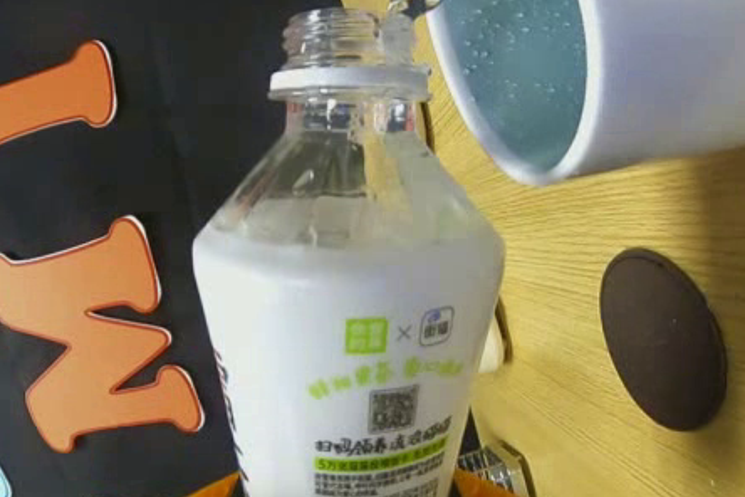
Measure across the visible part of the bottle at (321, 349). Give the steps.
Actual size ≈ 5.0 cm
Endpoints: (218, 368), (491, 320)
Size in pixels = √((491 - 218)² + (368 - 320)²) = 277 px
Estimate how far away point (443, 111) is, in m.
0.450
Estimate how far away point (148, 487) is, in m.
0.739
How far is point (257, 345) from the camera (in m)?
0.088
